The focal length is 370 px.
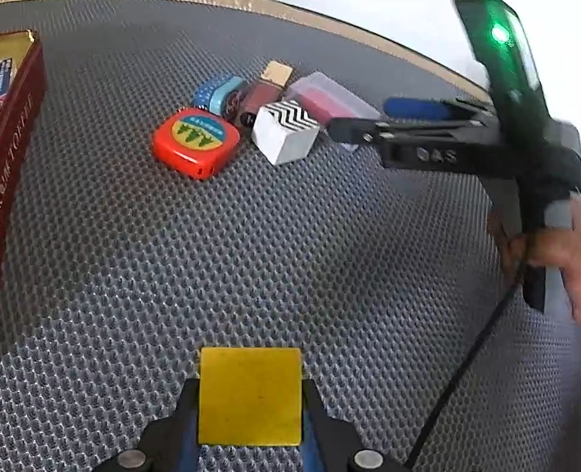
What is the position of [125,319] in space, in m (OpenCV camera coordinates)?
(-0.081, 0.040, 0.165)

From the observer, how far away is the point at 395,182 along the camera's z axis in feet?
0.952

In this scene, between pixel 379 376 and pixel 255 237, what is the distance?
0.108 metres

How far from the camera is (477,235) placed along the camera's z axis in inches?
11.76

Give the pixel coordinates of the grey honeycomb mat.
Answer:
(256, 249)

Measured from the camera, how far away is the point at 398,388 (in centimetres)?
19.5

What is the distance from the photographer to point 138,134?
9.03 inches

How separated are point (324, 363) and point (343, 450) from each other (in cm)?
11.3

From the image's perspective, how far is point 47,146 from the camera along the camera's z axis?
0.661 feet

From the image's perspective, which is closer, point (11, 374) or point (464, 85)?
point (11, 374)

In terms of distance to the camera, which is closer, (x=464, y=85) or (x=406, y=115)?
(x=406, y=115)

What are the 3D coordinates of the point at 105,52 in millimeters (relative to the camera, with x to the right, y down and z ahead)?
(-158, -173, 272)

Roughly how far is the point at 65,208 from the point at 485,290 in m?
0.305

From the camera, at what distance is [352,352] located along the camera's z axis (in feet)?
0.651

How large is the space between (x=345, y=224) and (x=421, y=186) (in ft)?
0.329

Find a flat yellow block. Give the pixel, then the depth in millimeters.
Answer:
(250,396), 94 millimeters

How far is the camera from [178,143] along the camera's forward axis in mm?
207

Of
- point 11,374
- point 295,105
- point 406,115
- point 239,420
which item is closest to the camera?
point 239,420

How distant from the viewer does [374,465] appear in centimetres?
7.0
